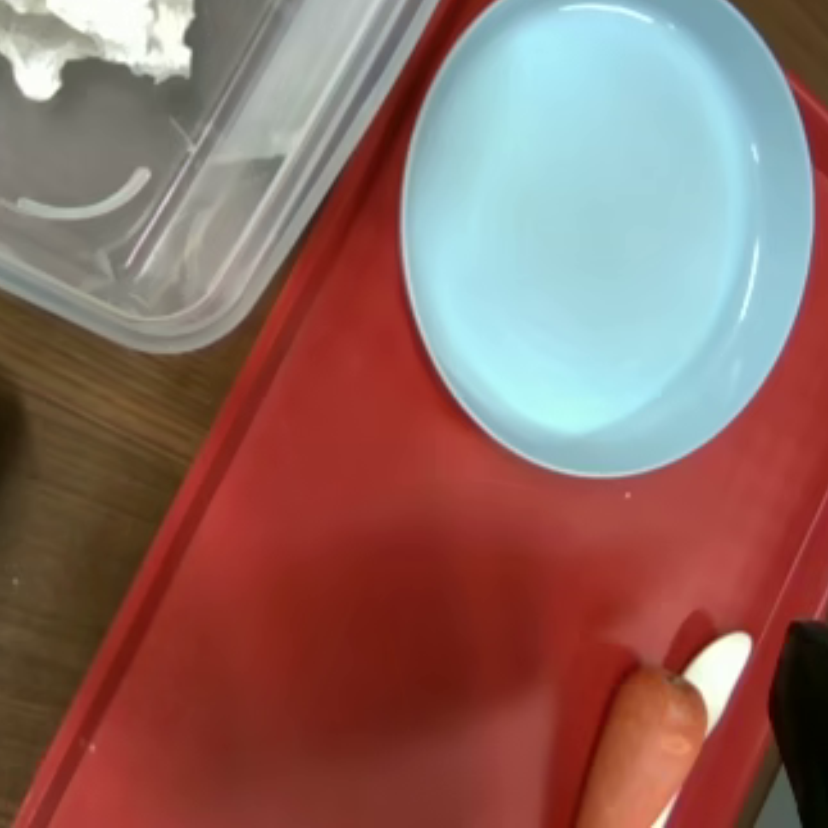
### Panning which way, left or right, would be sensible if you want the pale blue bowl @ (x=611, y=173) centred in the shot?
Right

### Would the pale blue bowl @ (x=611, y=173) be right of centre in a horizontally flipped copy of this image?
No

